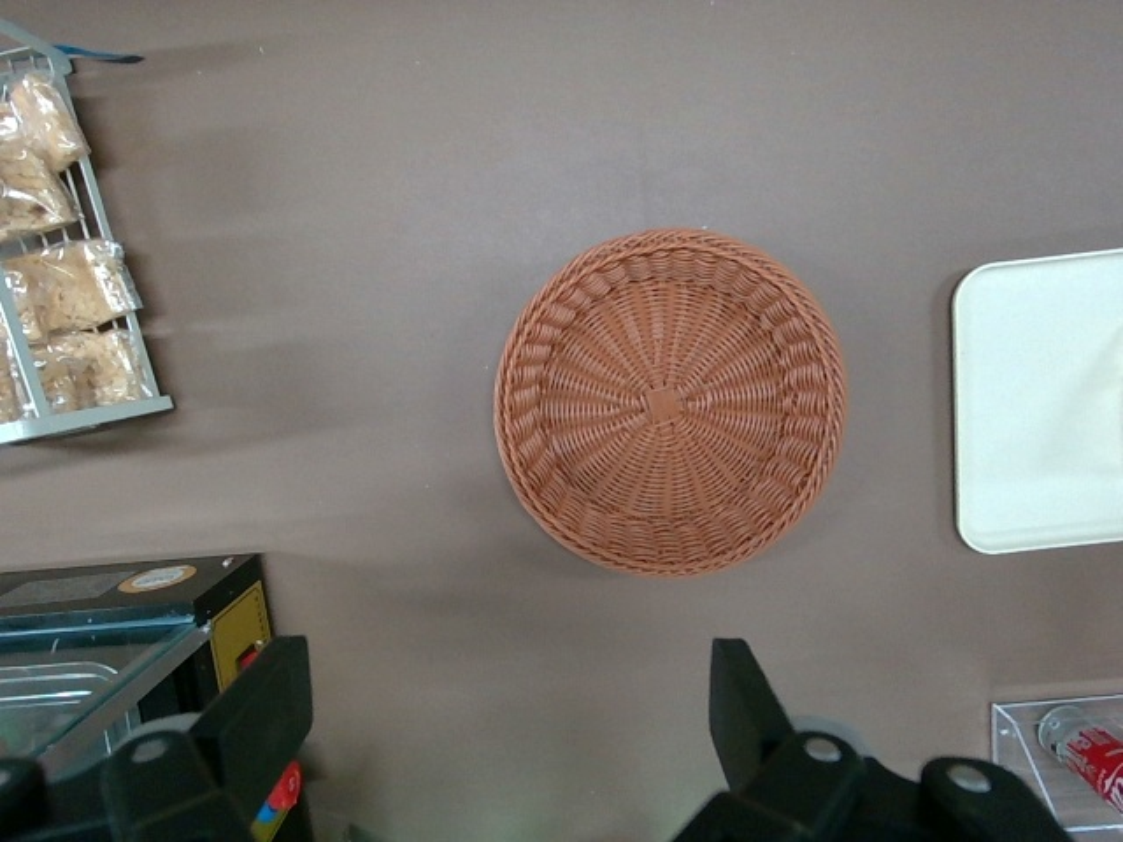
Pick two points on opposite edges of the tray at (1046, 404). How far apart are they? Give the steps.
Real span ≈ 26.5 cm
Opposite edges: (1037, 258), (1037, 549)
Span in pixels = 549 - 258 = 291 px
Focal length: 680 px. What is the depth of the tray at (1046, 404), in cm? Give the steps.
Depth = focal length × real span / span in pixels = 680 × 26.5 / 291 = 61.9 cm
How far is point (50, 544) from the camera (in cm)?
65.6
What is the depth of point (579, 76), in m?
0.576
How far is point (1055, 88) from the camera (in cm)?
57.0
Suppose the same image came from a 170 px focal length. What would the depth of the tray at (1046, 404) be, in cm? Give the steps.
Depth = focal length × real span / span in pixels = 170 × 26.5 / 291 = 15.5 cm
